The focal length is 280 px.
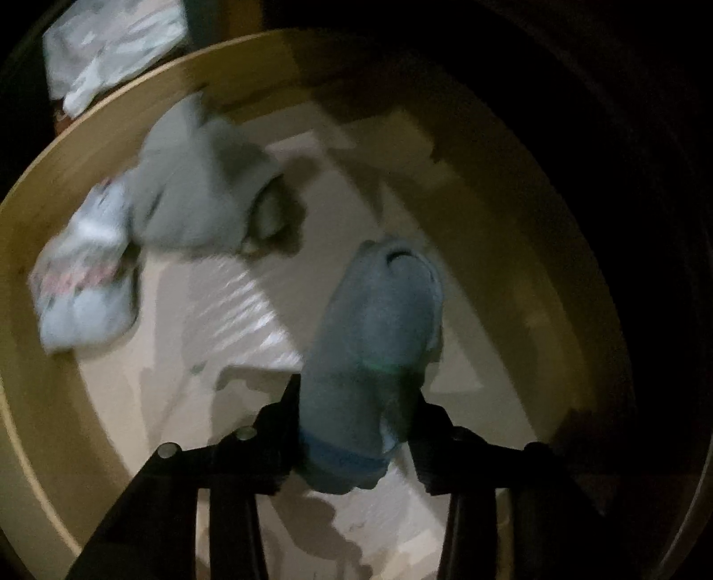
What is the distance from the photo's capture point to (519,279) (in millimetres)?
172

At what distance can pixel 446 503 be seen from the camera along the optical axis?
0.135 metres

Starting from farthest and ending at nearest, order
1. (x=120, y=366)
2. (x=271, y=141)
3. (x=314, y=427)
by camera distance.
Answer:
(x=271, y=141), (x=120, y=366), (x=314, y=427)

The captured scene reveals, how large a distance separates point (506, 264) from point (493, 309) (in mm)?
37

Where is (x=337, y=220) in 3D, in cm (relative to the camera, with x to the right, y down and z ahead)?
(-0.9, -5.2, 15.4)

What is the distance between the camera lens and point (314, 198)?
0.154m

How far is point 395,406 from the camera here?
0.086 meters

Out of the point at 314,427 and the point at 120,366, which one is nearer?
the point at 314,427

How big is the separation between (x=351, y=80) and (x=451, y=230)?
14.6cm

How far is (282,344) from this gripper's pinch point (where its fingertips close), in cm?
4.1

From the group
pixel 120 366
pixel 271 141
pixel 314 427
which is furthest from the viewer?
pixel 271 141

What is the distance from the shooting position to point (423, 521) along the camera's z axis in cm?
13.0

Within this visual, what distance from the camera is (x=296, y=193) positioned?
0.152 meters

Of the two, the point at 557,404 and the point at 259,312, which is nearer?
the point at 259,312

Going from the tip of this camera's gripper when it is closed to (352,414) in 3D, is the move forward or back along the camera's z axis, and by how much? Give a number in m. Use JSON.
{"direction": "back", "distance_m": 0.046}

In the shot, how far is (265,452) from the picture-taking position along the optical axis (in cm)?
7.0

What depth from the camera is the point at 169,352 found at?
0.122 meters

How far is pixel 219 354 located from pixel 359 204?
0.118 m

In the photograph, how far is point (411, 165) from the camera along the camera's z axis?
0.567 feet

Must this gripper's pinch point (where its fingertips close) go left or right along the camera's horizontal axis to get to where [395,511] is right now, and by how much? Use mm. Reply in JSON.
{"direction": "right", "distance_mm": 24}

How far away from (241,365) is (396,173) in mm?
154

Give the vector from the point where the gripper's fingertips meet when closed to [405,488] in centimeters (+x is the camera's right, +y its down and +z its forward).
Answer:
(3.0, 6.8, 0.4)

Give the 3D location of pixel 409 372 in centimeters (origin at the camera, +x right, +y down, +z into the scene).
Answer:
(1.9, 2.1, 8.8)

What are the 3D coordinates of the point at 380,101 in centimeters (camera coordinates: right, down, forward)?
(2.2, -16.7, 17.4)

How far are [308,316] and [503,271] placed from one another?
0.136m
